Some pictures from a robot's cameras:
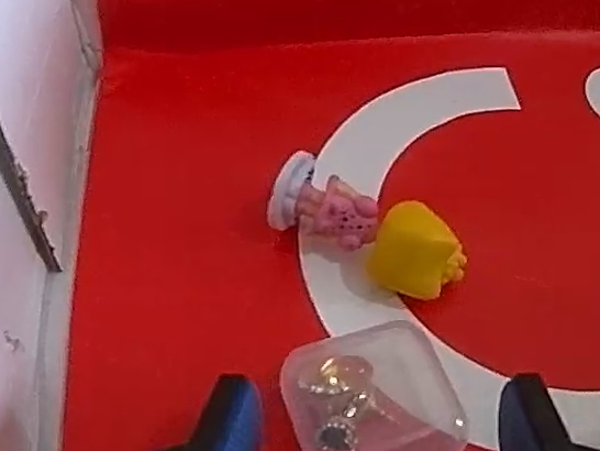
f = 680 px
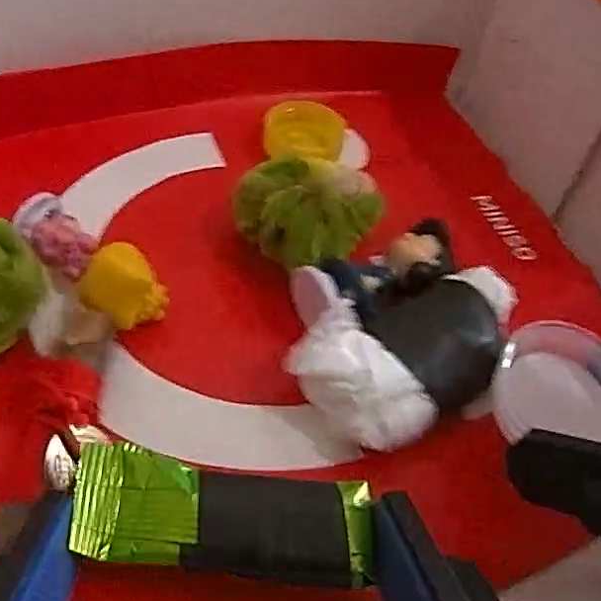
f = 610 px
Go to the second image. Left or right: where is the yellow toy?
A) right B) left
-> B)
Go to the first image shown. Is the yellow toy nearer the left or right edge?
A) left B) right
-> B)
